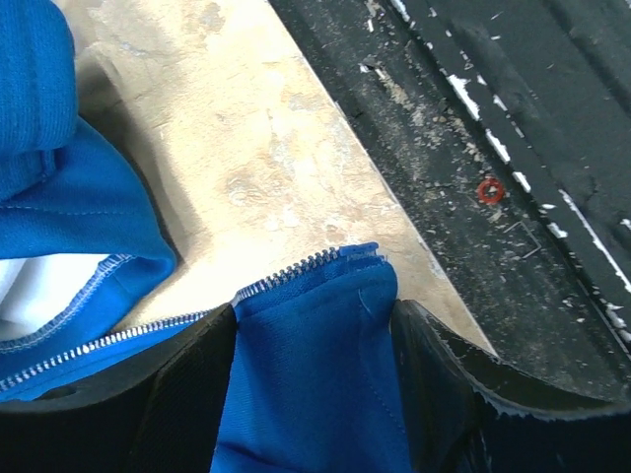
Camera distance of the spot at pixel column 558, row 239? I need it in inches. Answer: Around 5.5 inches
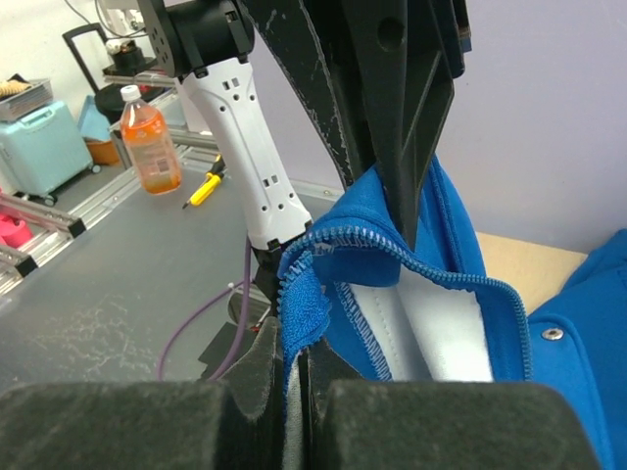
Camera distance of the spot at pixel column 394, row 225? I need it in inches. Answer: Around 6.1 inches
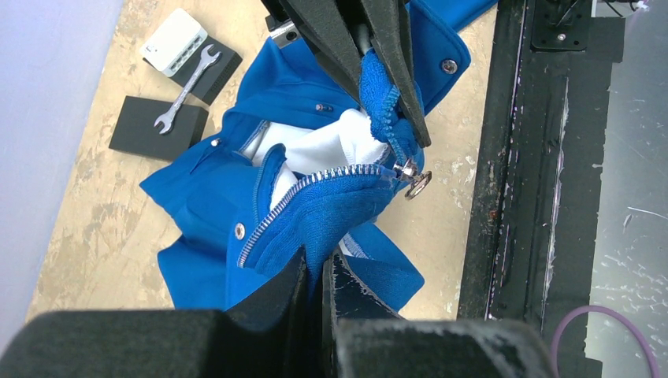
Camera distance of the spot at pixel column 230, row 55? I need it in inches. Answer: Around 22.4 inches
